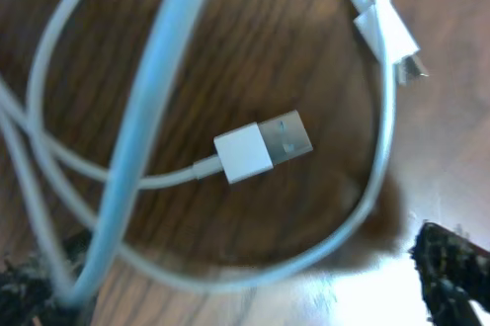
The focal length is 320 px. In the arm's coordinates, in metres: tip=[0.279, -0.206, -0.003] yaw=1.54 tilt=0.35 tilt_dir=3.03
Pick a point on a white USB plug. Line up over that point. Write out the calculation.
White USB plug: pixel (264, 143)
Where the gripper would land: (252, 253)
Error right in the picture ≈ 0.003 m
Error up in the picture ≈ 0.035 m
Picture right, in the arm's axes = (cos(yaw), sin(yaw)) = (cos(1.54), sin(1.54)) = (0.031, 1.000)
Picture up, in the arm's axes = (-sin(yaw), cos(yaw)) = (-1.000, 0.031)
Move = error right * picture right + error up * picture up = 0.003 * (0.031, 1.000) + 0.035 * (-1.000, 0.031) = (-0.035, 0.004) m
Target = tip + move = (0.279, -0.206) + (-0.035, 0.004) = (0.244, -0.202) m
Distance to move = sqrt((-0.035)^2 + 0.004^2) = 0.035 m
Lined up to begin with (within 0.02 m)? 0.035 >= 0.02, so no
